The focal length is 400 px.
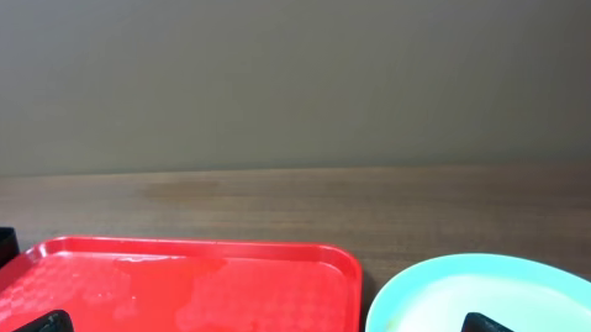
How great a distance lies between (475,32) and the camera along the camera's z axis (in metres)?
0.53

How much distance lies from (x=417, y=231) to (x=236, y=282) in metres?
0.21

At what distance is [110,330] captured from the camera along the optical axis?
0.34 metres

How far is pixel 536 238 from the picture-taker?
0.42m

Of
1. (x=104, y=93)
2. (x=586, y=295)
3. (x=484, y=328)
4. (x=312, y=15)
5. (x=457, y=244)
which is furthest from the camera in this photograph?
(x=104, y=93)

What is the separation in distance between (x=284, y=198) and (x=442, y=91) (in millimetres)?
261

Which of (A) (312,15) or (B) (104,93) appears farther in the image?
(B) (104,93)

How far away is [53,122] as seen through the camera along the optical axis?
691 millimetres

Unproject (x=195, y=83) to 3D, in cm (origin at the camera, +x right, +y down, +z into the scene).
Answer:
(-15.6, -12.8, 61.8)

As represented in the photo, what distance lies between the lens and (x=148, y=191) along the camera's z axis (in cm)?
61.9

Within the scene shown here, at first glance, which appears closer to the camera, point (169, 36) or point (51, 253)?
point (51, 253)

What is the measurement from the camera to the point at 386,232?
1.482ft

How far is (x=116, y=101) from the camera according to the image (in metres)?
0.65

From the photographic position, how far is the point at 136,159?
69.5 cm

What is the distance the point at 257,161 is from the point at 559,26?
441 mm

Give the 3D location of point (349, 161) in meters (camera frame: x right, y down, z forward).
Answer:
(0.083, -0.007, 0.633)

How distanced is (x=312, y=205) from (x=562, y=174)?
1.059 feet
